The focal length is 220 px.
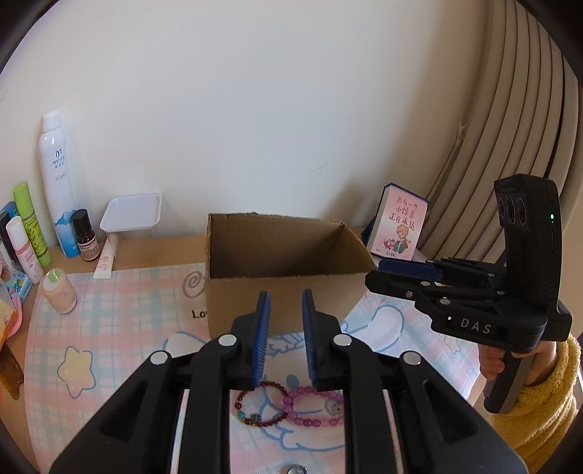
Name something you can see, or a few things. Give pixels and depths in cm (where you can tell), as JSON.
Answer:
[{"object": "white tray", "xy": [131, 213], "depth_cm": 26.3}, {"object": "yellow sleeve", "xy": [539, 397]}, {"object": "pink book", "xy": [399, 222], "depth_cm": 42.6}, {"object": "open cardboard box", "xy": [284, 255], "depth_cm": 30.4}, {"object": "pink bead bracelet", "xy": [313, 407]}, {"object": "dark red bead bracelet", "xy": [261, 405]}]

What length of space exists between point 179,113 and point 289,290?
28.8 cm

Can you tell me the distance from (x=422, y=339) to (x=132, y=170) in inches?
21.61

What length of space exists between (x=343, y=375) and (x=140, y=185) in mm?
372

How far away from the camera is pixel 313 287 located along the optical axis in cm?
20.9

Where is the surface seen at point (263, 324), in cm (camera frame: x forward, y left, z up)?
(9.3, 1.0, -3.5)

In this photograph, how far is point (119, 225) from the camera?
24.0 cm

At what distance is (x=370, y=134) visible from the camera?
41.4 cm

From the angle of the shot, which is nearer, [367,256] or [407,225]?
[367,256]

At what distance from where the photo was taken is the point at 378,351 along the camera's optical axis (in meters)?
0.279

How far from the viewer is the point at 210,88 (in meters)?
0.253

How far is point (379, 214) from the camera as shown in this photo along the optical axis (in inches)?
17.26

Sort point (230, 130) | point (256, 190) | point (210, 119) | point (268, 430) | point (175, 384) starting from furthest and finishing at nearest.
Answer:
1. point (256, 190)
2. point (230, 130)
3. point (210, 119)
4. point (268, 430)
5. point (175, 384)

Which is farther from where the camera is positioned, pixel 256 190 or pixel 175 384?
pixel 256 190

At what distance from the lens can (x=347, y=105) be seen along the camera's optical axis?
13.87 inches

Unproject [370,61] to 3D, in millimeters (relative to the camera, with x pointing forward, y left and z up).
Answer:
(299, -159, 353)

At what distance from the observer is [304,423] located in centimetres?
17.9

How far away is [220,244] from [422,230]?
2.050 ft
